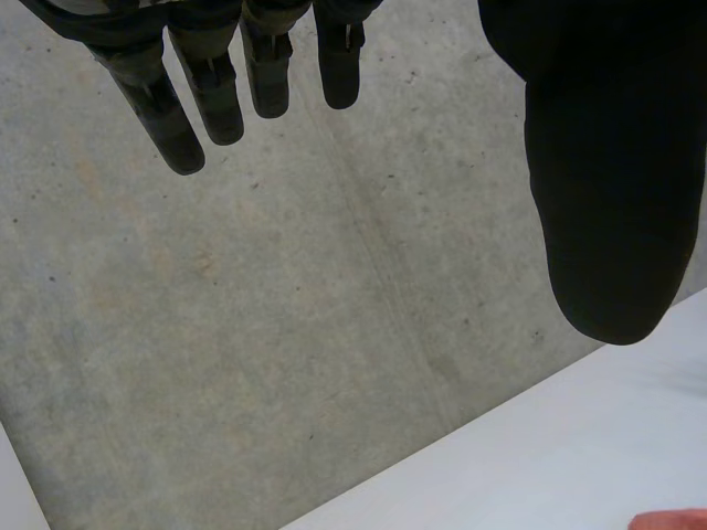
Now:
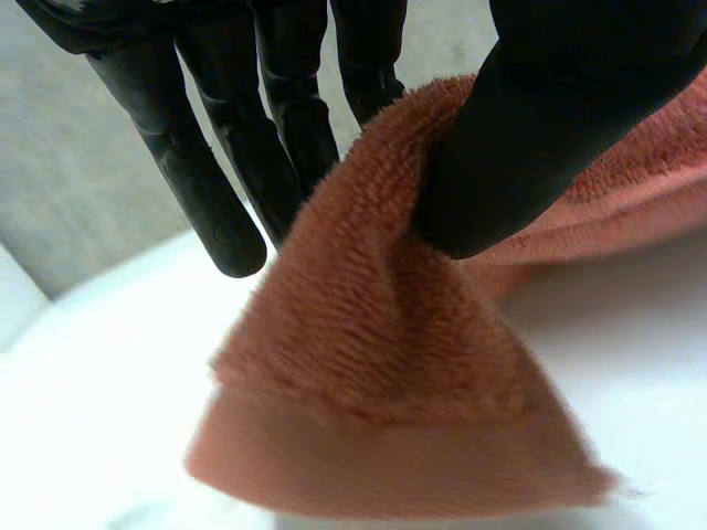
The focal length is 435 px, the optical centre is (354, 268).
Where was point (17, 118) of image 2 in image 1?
[119, 425]
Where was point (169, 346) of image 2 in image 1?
out of view
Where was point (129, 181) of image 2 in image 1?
[214, 483]
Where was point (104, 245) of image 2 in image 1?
out of view
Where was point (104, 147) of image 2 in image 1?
[195, 448]
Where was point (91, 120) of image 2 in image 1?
[187, 423]
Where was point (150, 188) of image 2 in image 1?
[234, 489]
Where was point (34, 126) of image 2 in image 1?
[133, 431]
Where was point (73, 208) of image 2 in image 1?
[152, 514]
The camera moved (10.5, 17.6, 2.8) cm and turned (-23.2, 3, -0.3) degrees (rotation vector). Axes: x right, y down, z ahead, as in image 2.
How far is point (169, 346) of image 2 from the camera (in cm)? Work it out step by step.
Match in image 1: out of view, so can't triangulate
Depth ≈ 37.6 cm
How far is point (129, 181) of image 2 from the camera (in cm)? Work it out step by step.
Match in image 1: (214, 483)
Lens distortion: small
Without the rotation = (214, 483) rotated by (23.2, -3, 0.3) degrees = (204, 293)
Shift in y = 293 - 181 = 112 px
Pixels from centre = 293 - 268 = 25 px
Depth = (focal length · move down - pixels from centre · move ahead) / shift = (435 · 17.6 - 25 · 2.8) / 112 = (7656 - 70) / 112 = 7586 / 112 = 67.7 cm
